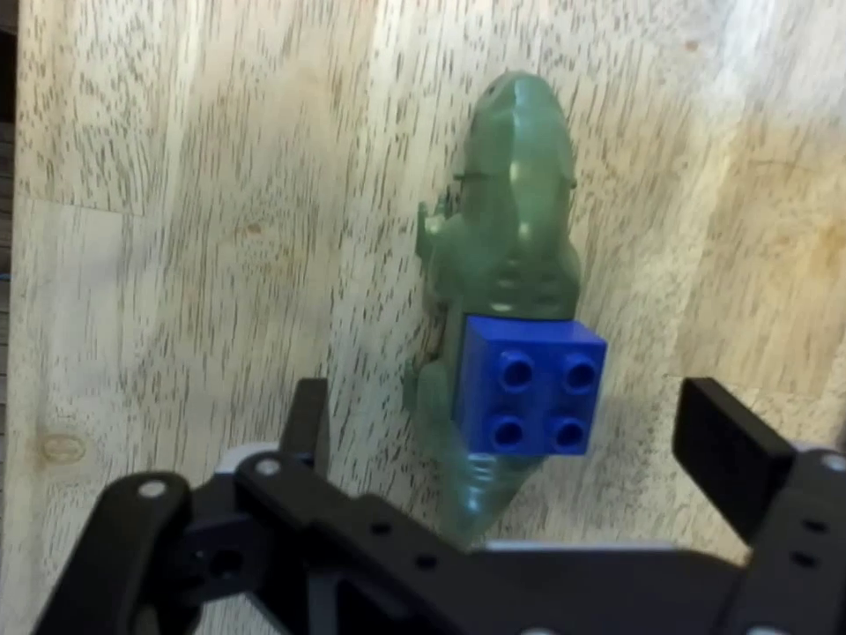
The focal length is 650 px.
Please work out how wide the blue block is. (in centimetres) approximately 3.6cm
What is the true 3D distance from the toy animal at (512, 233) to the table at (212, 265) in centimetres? approximately 10.4cm
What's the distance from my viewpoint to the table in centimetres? approximately 22.0cm
